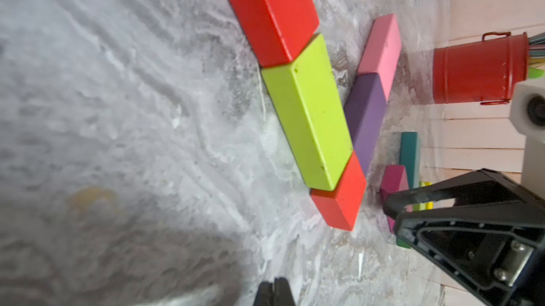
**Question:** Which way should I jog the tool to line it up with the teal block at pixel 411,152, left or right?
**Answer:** Right.

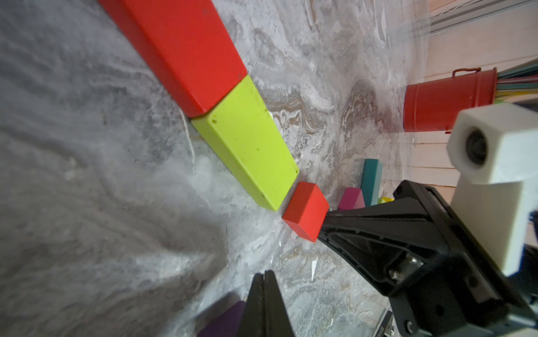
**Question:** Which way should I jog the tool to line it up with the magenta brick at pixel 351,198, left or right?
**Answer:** Right.

